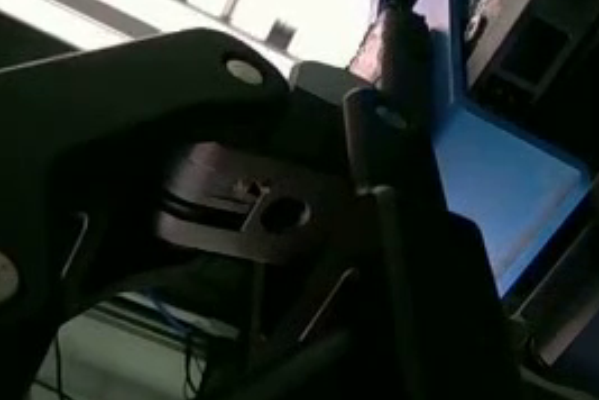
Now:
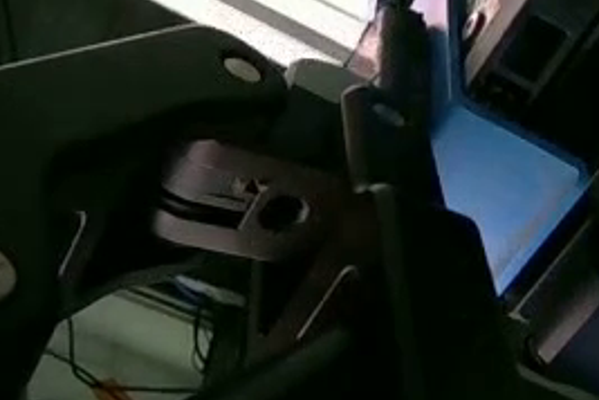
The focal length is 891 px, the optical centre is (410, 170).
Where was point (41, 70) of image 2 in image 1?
on the gripper
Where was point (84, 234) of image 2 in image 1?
on the gripper
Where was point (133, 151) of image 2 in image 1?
on the gripper
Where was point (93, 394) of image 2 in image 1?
out of view
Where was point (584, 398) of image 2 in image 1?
on the gripper
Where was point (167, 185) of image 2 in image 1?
on the gripper
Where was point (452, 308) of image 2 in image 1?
on the gripper
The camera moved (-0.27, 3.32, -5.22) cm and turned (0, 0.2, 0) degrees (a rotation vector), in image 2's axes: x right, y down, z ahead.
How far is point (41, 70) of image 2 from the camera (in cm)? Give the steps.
Match in image 1: it moves with the camera, so can't triangulate
Estimated depth ≈ 9.3 cm
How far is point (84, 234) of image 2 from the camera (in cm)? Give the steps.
Match in image 1: it moves with the camera, so can't triangulate
Estimated depth ≈ 9.3 cm
